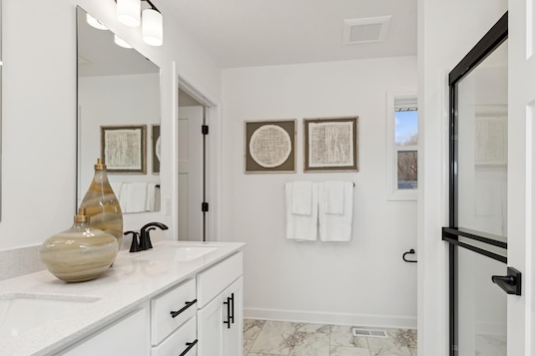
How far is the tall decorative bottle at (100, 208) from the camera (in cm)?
124.8
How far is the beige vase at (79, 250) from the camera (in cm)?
93.0
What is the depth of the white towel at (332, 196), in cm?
259.8
